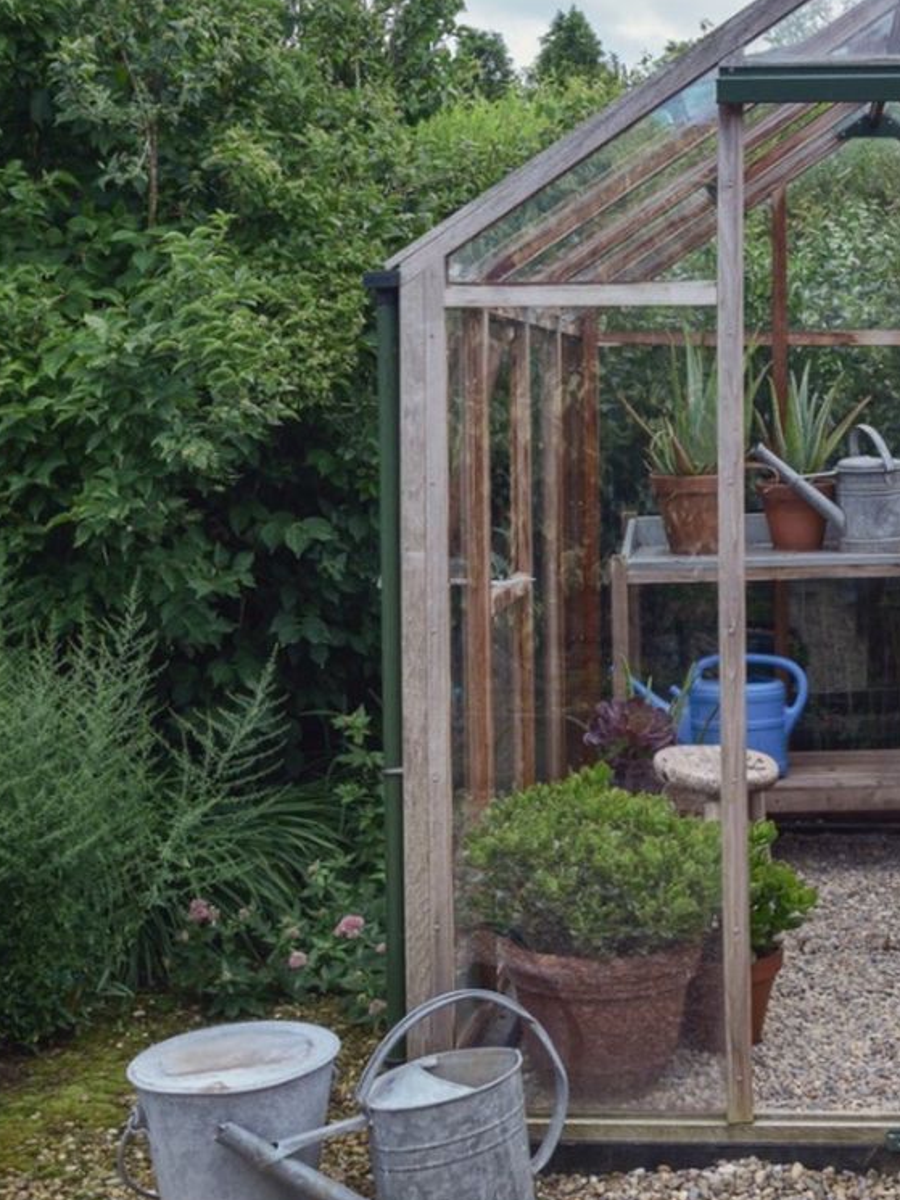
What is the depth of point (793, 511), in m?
5.633
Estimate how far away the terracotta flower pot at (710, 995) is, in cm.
353.5
